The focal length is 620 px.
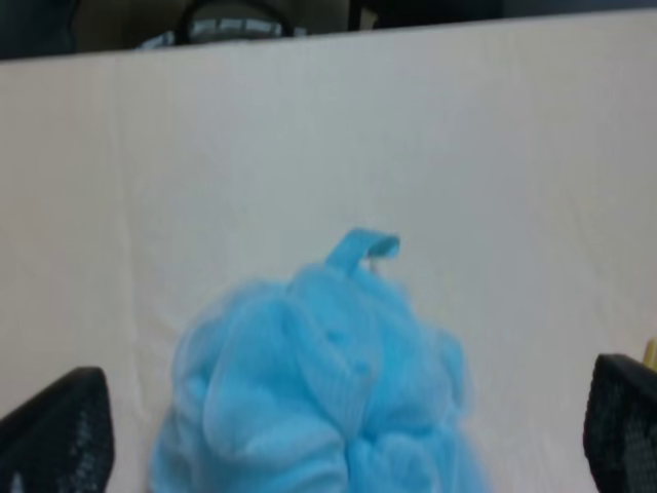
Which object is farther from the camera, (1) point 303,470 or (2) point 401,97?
(2) point 401,97

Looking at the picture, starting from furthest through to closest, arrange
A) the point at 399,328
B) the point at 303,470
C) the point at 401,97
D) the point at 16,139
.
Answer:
1. the point at 401,97
2. the point at 16,139
3. the point at 399,328
4. the point at 303,470

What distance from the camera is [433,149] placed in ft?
1.25

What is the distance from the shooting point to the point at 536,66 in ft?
1.37

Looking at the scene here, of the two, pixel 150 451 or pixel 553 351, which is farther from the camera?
pixel 553 351

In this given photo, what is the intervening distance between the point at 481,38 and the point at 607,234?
15.2 centimetres

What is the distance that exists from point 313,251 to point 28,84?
0.18 metres

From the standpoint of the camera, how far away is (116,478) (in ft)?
0.94

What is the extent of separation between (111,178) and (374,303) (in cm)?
17.9

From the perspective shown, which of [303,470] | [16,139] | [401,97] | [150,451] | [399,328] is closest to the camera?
[303,470]

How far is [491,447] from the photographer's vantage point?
321mm

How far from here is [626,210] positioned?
15.32 inches

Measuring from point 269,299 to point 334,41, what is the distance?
23.1cm

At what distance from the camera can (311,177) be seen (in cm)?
36.1

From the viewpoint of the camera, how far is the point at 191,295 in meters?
0.32

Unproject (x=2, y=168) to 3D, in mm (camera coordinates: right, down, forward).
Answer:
(-172, -41, 332)

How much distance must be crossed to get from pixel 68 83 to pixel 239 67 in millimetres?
97

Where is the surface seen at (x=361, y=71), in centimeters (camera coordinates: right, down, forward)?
(1.9, -11.0, 39.4)

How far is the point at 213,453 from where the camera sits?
0.663ft

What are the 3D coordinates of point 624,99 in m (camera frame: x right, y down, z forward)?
(0.196, -0.099, 0.421)

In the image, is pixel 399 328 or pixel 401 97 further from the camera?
pixel 401 97

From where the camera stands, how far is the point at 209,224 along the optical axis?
34.0 centimetres
